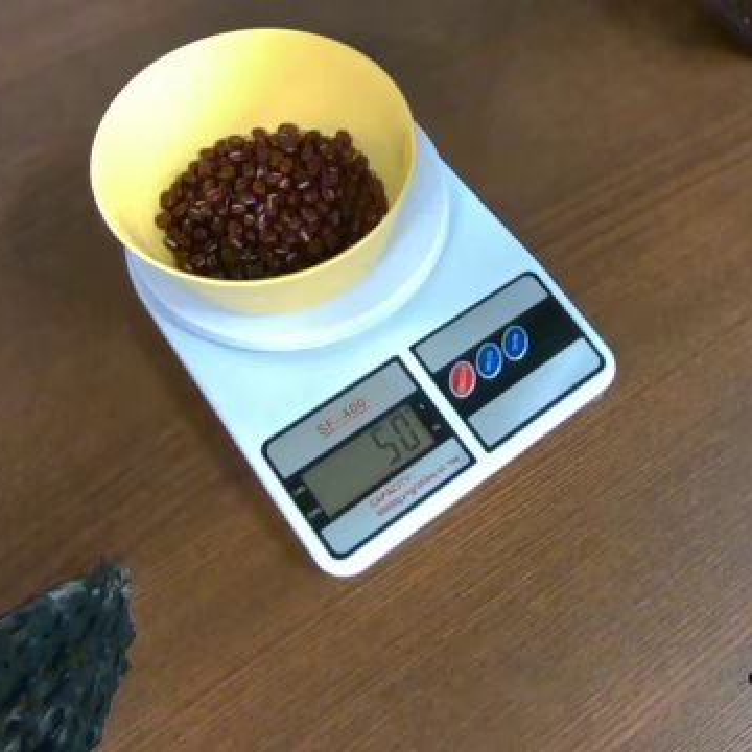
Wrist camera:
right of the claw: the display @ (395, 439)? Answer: No
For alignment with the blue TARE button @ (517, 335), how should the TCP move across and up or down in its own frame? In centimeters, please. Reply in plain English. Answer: The sideways and vertical offset from the gripper's axis to the blue TARE button @ (517, 335) is 2.8 centimeters to the right and 4.2 centimeters down.
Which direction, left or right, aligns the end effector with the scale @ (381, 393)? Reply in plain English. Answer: Relative to the end effector, the scale @ (381, 393) falls on the left.
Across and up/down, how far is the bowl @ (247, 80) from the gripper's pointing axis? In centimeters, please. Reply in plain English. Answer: Aligning the claw with the bowl @ (247, 80) in the gripper's frame takes 8.7 centimeters to the left and 5.9 centimeters up.
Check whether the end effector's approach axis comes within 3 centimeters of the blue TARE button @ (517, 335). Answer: No
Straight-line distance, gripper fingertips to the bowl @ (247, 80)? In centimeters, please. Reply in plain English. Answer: Measured at the fingertips, my distance to the bowl @ (247, 80) is 26.2 centimeters.
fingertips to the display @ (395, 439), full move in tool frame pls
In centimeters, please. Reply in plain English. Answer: In the gripper frame, the offset from the fingertips to the display @ (395, 439) is 2.3 centimeters to the left, 7.3 centimeters down and 16.7 centimeters forward.
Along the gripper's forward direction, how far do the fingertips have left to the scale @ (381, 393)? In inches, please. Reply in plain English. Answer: For the fingertips to be even with the scale @ (381, 393), the arm must advance 7.1 inches.
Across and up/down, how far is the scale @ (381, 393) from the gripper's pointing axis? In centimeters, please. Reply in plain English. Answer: The sideways and vertical offset from the gripper's axis to the scale @ (381, 393) is 3.0 centimeters to the left and 5.8 centimeters down.
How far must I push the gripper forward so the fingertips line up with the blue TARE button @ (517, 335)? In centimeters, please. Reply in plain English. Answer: Along the tool axis, the blue TARE button @ (517, 335) sits beyond the tool tip by 20.5 centimeters.
